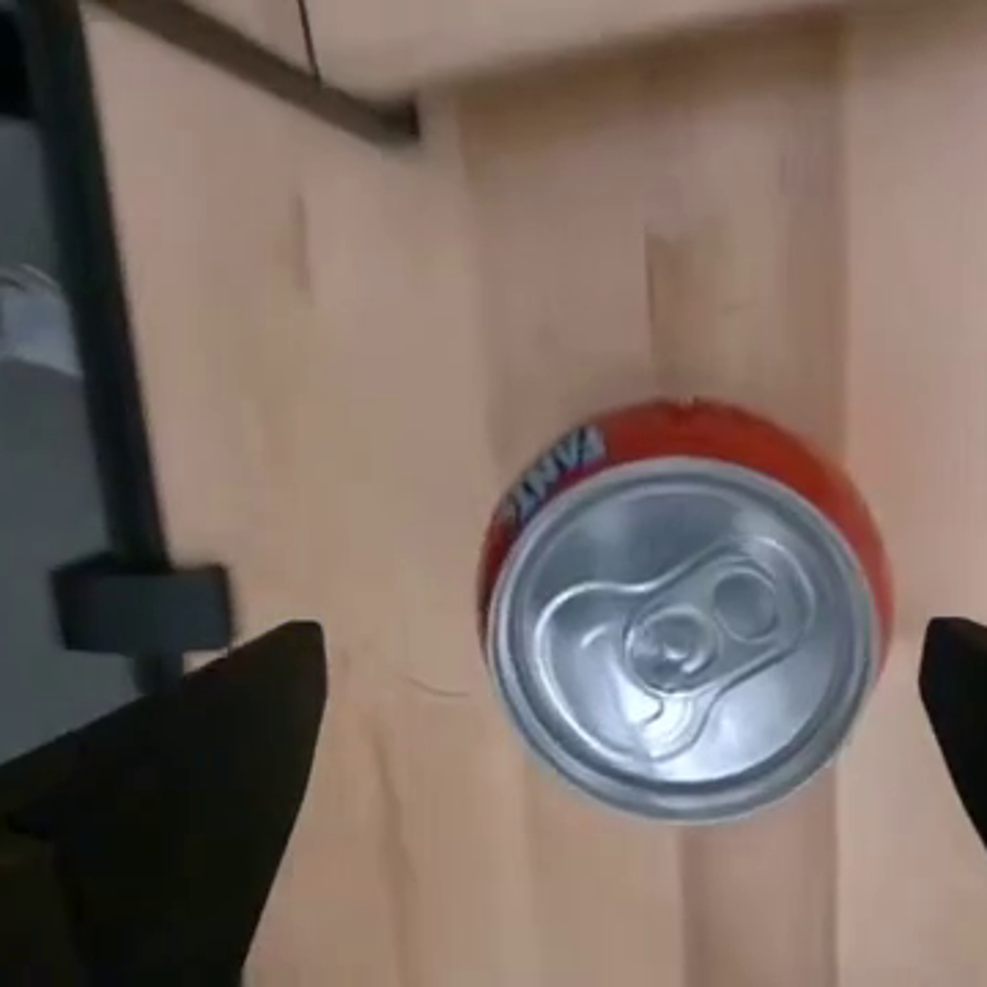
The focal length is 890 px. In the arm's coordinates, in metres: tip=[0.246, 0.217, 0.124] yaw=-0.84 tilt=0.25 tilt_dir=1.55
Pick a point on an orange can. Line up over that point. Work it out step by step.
Orange can: at (681, 637)
Going straight down, the gripper lands at: (644, 621)
Error right in the picture ~ 0.005 m
Error up in the picture ~ -0.002 m
Picture right, in the arm's axes = (cos(yaw), sin(yaw)) = (cos(-0.84), sin(-0.84)) = (0.667, -0.745)
Picture up, in the arm's axes = (-sin(yaw), cos(yaw)) = (0.745, 0.667)
Move = error right * picture right + error up * picture up = 0.005 * (0.667, -0.745) + (-0.002) * (0.745, 0.667) = (0.002, -0.005) m
Goal = tip + move = (0.246, 0.217) + (0.002, -0.005) = (0.248, 0.212) m
Length of the move = sqrt(0.002**2 + (-0.005)**2) = 0.005 m
Lined up to begin with (within 0.02 m)? 0.005 < 0.02, so yes
